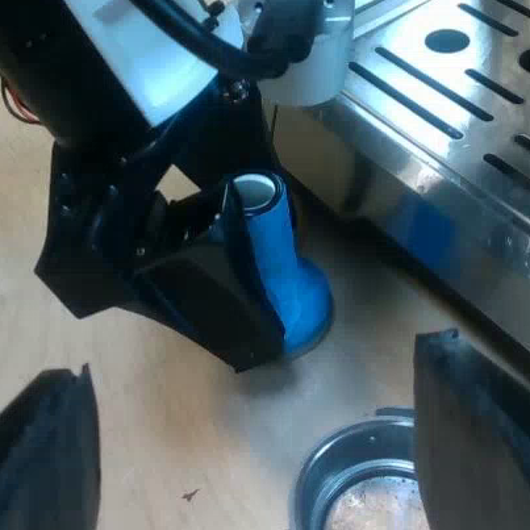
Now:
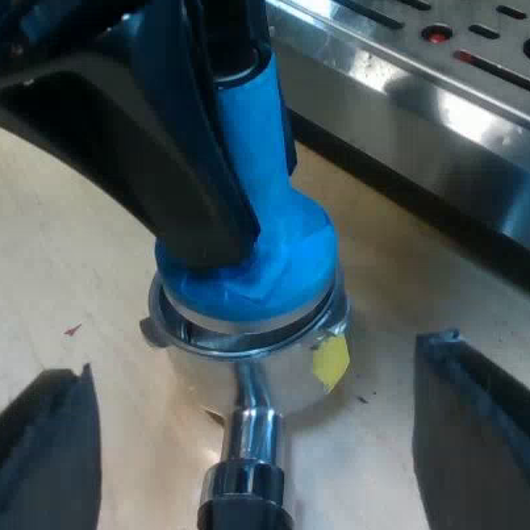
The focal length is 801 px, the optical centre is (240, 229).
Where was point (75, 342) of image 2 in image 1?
[191, 509]
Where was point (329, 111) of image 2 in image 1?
[478, 286]
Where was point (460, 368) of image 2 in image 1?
on the gripper
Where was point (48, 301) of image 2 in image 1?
[166, 456]
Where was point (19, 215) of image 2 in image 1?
[141, 346]
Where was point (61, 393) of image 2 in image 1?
on the gripper
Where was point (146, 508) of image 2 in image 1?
out of view
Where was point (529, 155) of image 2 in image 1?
out of view
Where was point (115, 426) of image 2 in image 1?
out of view
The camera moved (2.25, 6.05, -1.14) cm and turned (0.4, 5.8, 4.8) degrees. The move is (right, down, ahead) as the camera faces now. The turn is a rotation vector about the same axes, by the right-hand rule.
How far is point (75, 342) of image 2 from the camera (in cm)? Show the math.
Same point in image 1: (191, 509)
Lens distortion: small
With the camera's turn undone = (191, 509) rotated by (-0.4, -5.8, -4.8) degrees = (133, 525)
Parallax in y = 525 - 342 = 183 px
Pixels from centre = 525 - 229 = 296 px
Depth = (focal length * move down - pixels from centre * move ahead) / parallax = (801 * 6.05 - 296 * (-1.14)) / 183 = (4846.05 - (-337.44)) / 183 = 5183.49 / 183 = 28.3 cm
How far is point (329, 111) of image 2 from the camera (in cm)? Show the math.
Same point in image 1: (478, 286)
Lens distortion: small
With the camera's turn undone = (478, 286) rotated by (-0.4, -5.8, -4.8) degrees = (396, 274)
Parallax in y = 274 - 111 = 163 px
Pixels from centre = 274 - 229 = 45 px
Depth = (focal length * move down - pixels from centre * move ahead) / parallax = (801 * 6.05 - 45 * (-1.14)) / 163 = (4846.05 - (-51.3)) / 163 = 4897.35 / 163 = 30.0 cm
